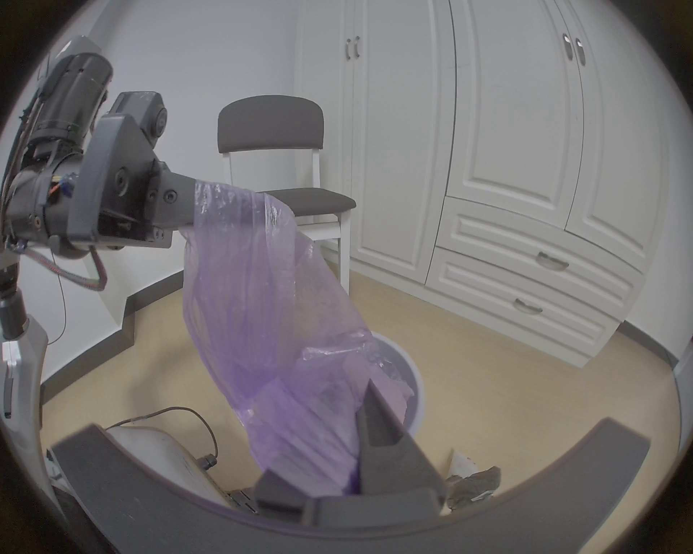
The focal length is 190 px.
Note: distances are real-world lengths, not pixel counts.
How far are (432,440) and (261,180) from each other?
4.496 ft

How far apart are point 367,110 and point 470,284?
2.510 ft

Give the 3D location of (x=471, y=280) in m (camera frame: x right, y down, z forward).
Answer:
(0.454, 0.008, 0.608)

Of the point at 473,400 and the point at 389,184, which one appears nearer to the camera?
the point at 473,400

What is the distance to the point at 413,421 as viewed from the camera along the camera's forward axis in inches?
7.59

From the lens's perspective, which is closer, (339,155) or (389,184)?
(389,184)

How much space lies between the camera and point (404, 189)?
2.086 ft

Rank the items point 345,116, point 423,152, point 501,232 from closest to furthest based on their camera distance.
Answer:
1. point 501,232
2. point 423,152
3. point 345,116

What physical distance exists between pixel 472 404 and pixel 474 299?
0.379 meters

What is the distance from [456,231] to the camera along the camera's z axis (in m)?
0.574

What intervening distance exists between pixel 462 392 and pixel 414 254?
0.516 m

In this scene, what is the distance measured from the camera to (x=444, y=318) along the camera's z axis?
693 mm

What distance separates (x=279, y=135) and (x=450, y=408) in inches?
39.46

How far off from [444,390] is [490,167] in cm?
66.2

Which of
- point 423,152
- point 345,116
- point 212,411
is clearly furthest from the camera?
point 345,116

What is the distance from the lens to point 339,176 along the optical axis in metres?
0.789

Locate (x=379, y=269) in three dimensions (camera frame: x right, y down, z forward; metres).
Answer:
(0.155, -0.038, 0.888)

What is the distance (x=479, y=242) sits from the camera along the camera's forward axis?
1.758 ft

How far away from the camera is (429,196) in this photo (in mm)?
585

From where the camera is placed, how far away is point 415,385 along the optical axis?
0.240m

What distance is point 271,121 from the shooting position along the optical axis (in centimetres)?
50.8

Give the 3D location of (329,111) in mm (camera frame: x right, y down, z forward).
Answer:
(-76, -735, 657)

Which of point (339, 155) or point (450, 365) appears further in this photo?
point (339, 155)
